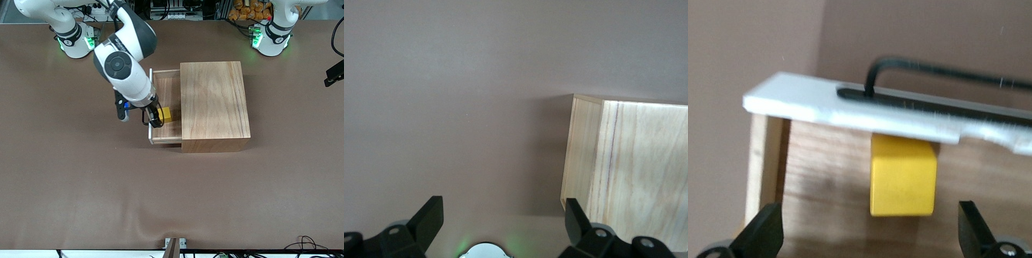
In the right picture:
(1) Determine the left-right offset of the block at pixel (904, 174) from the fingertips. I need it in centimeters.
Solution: Laterally, the block at pixel (904, 174) lies away from the gripper tips by 2.2 centimeters right.
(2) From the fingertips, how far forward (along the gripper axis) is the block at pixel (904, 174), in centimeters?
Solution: For the fingertips to be even with the block at pixel (904, 174), the arm must advance 6.0 centimeters.
